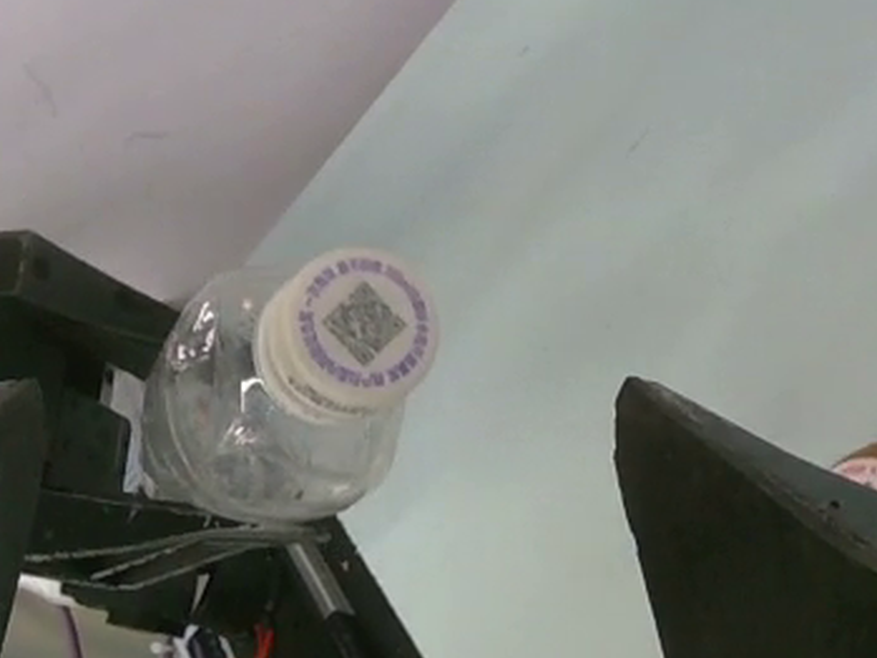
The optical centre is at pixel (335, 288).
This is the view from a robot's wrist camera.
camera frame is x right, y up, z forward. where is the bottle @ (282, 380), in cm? -1.0, -1.7, 17.9
